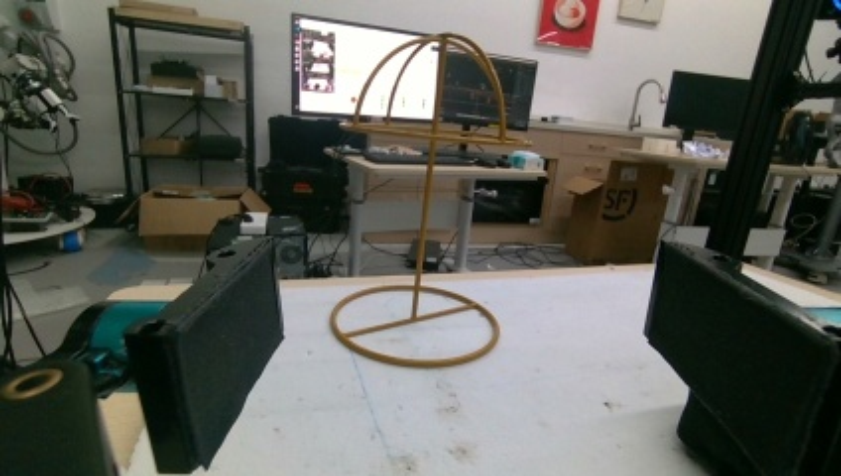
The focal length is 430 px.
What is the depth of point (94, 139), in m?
2.77
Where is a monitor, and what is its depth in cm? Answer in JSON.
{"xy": [709, 98], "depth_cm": 278.4}
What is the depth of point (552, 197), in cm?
302.8
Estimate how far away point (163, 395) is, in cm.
6.2
